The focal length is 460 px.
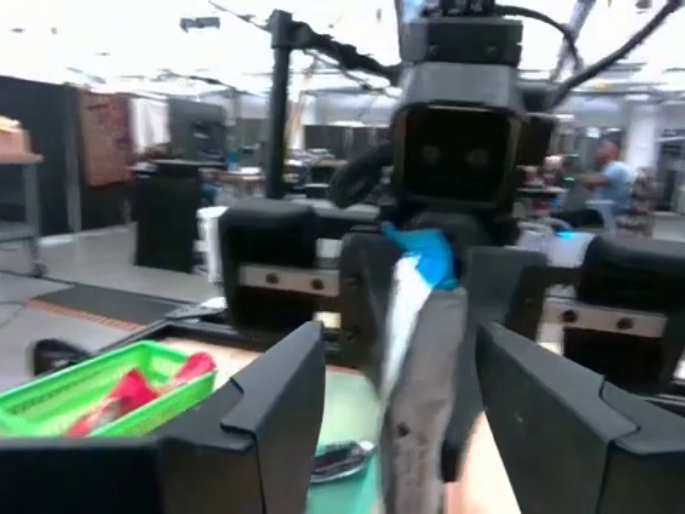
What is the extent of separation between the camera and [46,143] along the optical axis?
452.3cm

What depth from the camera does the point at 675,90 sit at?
371.1 centimetres

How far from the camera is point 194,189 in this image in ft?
12.737

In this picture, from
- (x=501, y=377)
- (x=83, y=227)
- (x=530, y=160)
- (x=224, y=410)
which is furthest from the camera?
(x=83, y=227)

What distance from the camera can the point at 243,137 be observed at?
4407mm

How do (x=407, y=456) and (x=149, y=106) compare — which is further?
(x=149, y=106)

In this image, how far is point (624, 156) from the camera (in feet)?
12.563

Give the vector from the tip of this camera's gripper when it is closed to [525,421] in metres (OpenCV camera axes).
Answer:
(0.018, 0.009, -0.029)

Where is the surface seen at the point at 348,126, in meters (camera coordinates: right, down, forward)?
(0.056, -1.066, 3.790)

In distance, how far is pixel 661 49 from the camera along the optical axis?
3703mm

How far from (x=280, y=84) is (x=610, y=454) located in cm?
100.9

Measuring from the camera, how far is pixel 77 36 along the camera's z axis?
473.3 cm

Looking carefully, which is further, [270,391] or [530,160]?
[530,160]

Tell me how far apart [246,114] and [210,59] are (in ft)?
2.296

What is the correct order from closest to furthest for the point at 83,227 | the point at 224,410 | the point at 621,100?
the point at 224,410 < the point at 621,100 < the point at 83,227

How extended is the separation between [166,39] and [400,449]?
547.8 centimetres

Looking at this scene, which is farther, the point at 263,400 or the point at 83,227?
the point at 83,227

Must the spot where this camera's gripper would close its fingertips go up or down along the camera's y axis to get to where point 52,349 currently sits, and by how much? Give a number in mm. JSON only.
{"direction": "down", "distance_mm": 81}

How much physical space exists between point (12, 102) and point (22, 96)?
11.0cm

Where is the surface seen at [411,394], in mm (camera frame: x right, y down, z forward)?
(15, 30, 101)

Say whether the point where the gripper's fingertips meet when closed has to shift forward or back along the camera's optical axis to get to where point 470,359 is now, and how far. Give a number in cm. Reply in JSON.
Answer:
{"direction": "forward", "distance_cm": 2.5}

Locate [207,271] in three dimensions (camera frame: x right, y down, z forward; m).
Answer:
(-1.161, 0.130, 4.045)

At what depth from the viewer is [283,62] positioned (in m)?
0.966

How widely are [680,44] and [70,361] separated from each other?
4.776 meters

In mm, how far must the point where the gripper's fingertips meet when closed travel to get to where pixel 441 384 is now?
13

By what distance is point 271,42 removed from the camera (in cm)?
95.9

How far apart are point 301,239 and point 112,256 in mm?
4899
